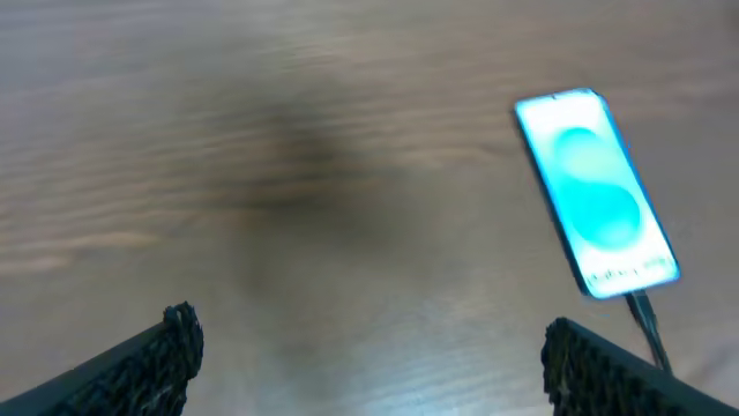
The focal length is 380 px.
Judging from the image, the phone is about 16.1 cm long.
From the lens, the phone is about 27.6 cm away.
